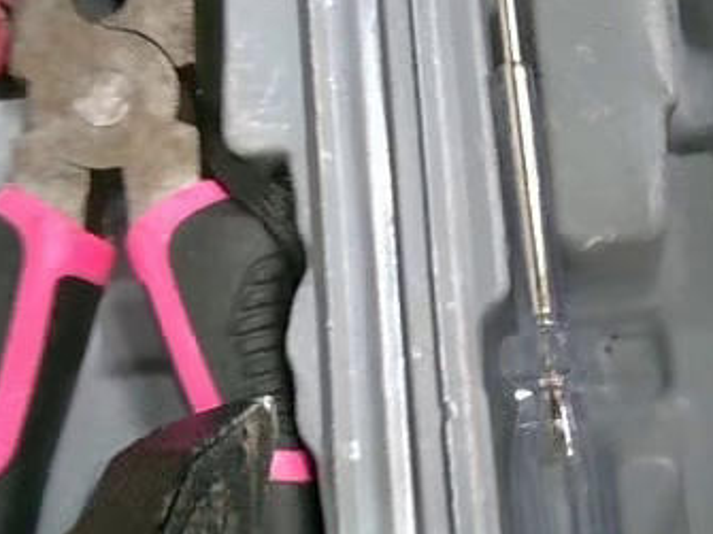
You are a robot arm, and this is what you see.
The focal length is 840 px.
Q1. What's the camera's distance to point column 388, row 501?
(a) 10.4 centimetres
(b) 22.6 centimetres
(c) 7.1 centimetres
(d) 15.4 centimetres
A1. a

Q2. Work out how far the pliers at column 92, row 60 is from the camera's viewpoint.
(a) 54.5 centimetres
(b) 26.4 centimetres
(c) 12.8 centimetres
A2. c

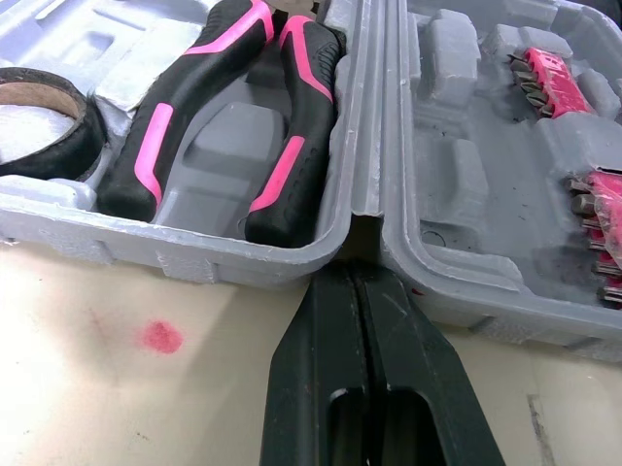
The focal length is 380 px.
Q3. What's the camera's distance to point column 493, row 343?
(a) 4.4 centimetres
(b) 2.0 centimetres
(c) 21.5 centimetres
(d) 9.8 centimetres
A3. d

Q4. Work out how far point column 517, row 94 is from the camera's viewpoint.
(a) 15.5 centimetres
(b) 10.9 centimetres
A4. a

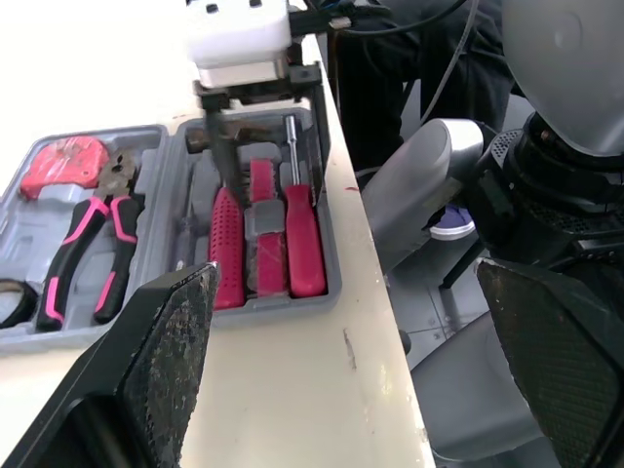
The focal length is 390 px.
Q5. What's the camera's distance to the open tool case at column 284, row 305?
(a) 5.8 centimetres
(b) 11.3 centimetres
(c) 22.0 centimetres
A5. c

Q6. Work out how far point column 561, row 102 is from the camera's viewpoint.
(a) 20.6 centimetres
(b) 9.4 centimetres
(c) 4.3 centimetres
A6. a

